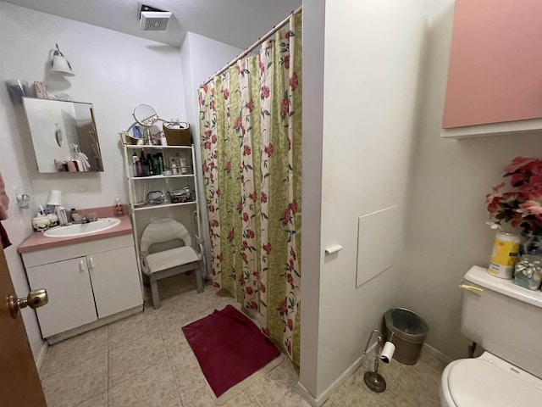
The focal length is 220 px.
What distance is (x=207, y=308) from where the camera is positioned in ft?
6.75

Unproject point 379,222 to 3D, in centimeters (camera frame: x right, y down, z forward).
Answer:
(63, 11, 129)

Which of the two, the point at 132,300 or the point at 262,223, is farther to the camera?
the point at 132,300

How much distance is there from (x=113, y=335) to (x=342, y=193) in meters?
2.04

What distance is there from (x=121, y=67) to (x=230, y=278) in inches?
86.5

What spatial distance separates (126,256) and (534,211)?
2451 millimetres

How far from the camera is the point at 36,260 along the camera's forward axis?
150 cm

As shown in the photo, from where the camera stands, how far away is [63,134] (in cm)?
184

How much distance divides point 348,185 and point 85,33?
2472mm

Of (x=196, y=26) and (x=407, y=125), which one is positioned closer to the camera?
(x=407, y=125)

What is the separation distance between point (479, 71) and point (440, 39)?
0.52m

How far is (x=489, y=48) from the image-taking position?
896 millimetres

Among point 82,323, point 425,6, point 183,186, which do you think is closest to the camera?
point 425,6

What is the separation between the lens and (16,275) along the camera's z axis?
138 cm

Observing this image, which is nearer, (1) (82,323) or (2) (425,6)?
(2) (425,6)

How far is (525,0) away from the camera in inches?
31.4

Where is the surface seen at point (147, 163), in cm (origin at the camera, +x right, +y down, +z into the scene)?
(-120, -39, 216)

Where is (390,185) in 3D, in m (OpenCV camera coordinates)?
(0.71, -0.11, 1.33)

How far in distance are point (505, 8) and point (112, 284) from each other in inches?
108

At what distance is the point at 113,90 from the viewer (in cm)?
204

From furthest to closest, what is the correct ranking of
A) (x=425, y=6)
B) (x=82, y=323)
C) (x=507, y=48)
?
(x=82, y=323)
(x=425, y=6)
(x=507, y=48)

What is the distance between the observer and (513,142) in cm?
108

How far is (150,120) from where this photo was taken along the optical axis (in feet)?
7.05
